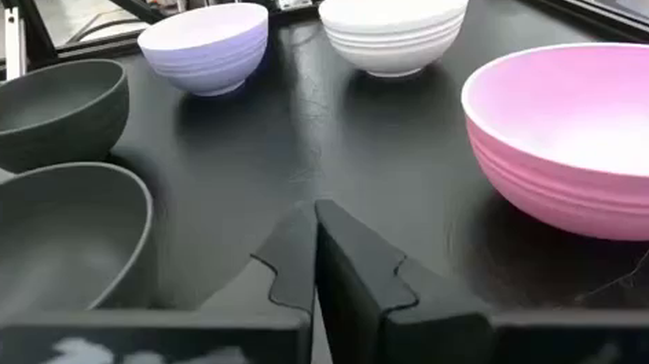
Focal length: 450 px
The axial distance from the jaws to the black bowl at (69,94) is 35.6 centimeters.
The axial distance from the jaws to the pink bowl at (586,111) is 19.1 centimeters.
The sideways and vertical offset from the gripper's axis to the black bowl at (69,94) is 22.2 centimeters left and 6.1 centimeters down.
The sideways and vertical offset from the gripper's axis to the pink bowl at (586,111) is 20.4 centimeters right and 3.1 centimeters down.
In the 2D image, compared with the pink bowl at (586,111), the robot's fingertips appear lower.
